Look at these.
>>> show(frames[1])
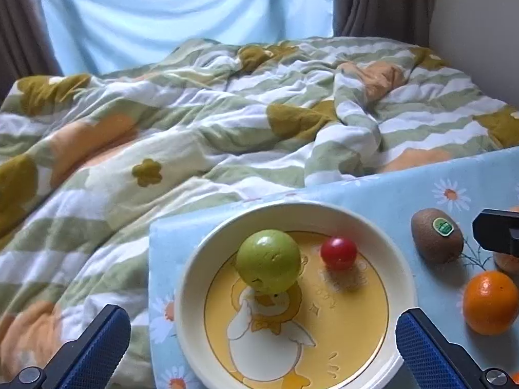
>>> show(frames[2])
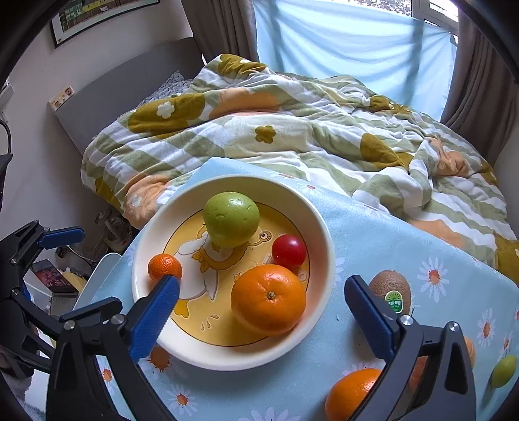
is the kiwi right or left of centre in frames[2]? Right.
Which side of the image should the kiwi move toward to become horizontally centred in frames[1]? Left.
